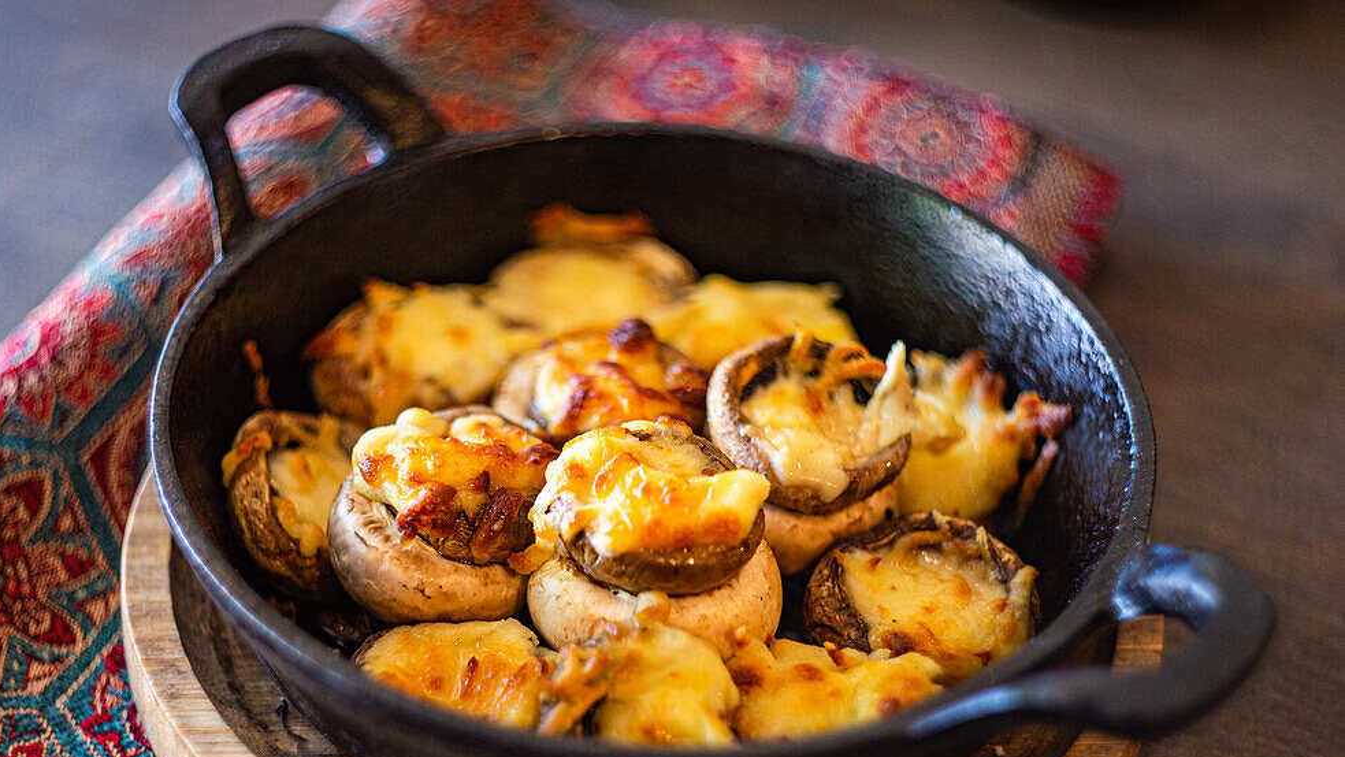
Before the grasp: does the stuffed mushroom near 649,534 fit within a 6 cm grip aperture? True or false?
true

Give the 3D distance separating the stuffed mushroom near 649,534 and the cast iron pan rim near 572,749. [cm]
5.1 cm

